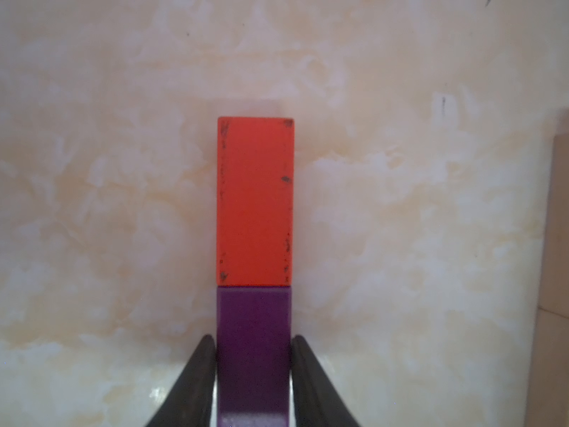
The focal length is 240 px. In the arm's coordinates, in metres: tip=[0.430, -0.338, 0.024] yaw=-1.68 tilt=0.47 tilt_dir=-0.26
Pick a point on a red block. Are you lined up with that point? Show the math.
Red block: at (254, 199)
Spot straight below the gripper: (253, 347)
Gap right in the image ≈ 0.000 m
Gap up in the image ≈ 0.054 m
Image right, in the arm's axes = (cos(yaw), sin(yaw)) = (cos(-1.68), sin(-1.68)) = (-0.109, -0.994)
Image up, in the arm's axes = (-sin(yaw), cos(yaw)) = (0.994, -0.109)
Move = gap right · image right + gap up · image up = 0.000 · (-0.109, -0.994) + 0.054 · (0.994, -0.109) = (0.054, -0.006) m
Target = tip + move = (0.430, -0.338) + (0.054, -0.006) = (0.484, -0.344) m
Distance to move = √(0.054² + (-0.006)²) = 0.054 m
Lined up (within 0.02 m)? 0.054 ≥ 0.02, so no
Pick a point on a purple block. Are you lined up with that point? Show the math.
Purple block: at (253, 314)
Spot straight below the gripper: (253, 347)
Gap right in the image ≈ -0.001 m
Gap up in the image ≈ 0.014 m
Image right, in the arm's axes = (cos(yaw), sin(yaw)) = (cos(-1.68), sin(-1.68)) = (-0.109, -0.994)
Image up, in the arm's axes = (-sin(yaw), cos(yaw)) = (0.994, -0.109)
Move = gap right · image right + gap up · image up = -0.001 · (-0.109, -0.994) + 0.014 · (0.994, -0.109) = (0.014, -0.001) m
Target = tip + move = (0.430, -0.338) + (0.014, -0.001) = (0.444, -0.339) m
Distance to move = √(0.014² + (-0.001)²) = 0.014 m
Lined up (within 0.02 m)? 0.014 < 0.02, so yes
